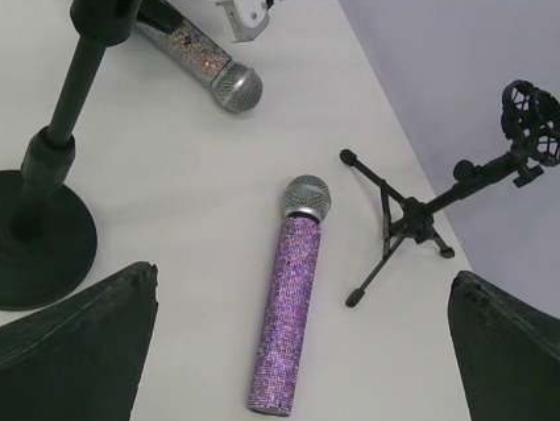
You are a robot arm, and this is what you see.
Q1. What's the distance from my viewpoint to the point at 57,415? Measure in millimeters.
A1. Somewhere near 95mm.

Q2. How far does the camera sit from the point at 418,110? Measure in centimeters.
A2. Around 72.2cm.

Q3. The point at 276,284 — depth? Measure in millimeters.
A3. Close to 473mm.

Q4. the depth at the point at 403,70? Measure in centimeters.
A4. 72.8cm, roughly.

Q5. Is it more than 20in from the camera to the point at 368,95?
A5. yep

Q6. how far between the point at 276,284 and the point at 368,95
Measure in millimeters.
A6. Somewhere around 354mm.

